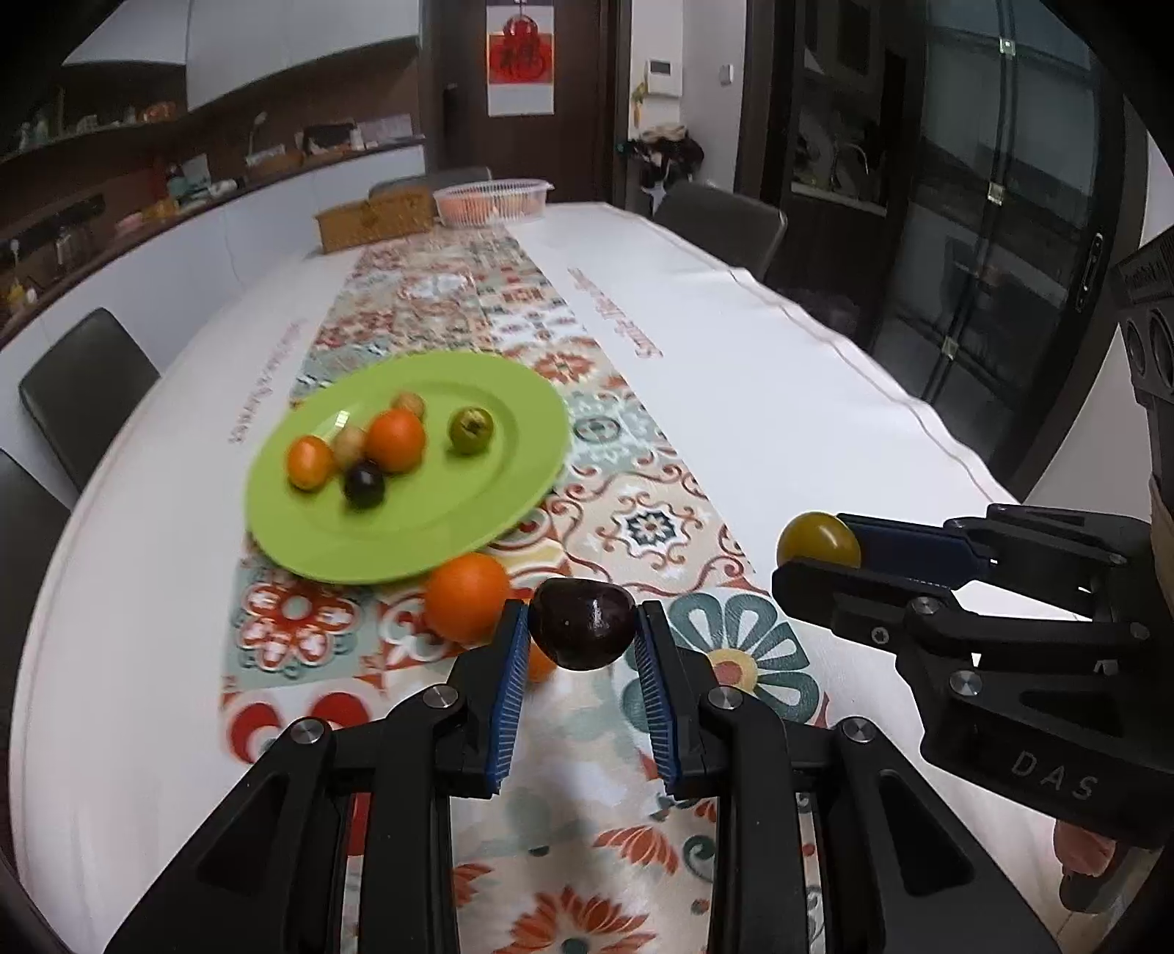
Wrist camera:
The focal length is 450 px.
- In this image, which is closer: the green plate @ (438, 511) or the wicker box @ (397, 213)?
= green plate
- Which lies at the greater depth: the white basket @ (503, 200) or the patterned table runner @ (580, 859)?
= white basket
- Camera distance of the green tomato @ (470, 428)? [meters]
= 0.262
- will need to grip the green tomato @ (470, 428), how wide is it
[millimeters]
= 27
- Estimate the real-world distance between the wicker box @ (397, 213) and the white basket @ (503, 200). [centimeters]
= 22.8
